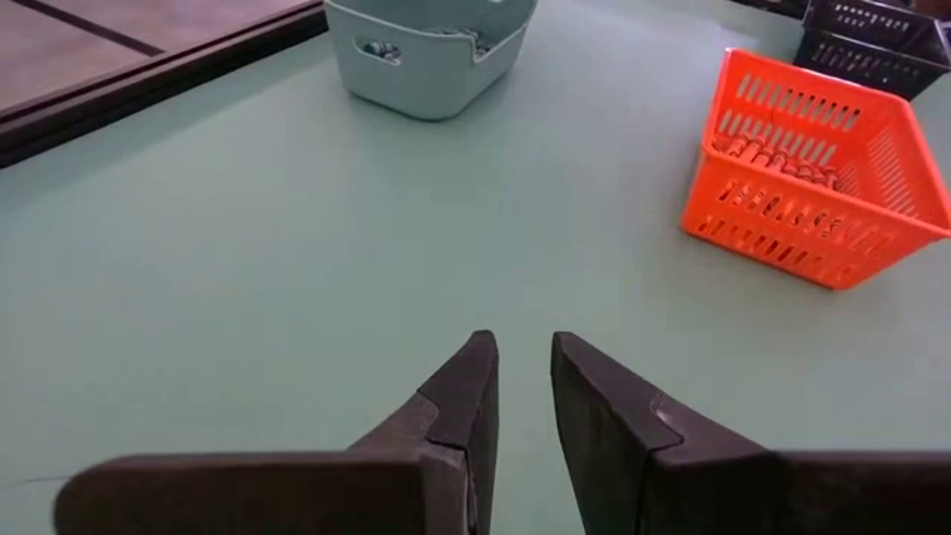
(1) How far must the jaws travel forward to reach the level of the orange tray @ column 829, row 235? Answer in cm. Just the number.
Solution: 13.0
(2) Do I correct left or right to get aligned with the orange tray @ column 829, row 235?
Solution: right
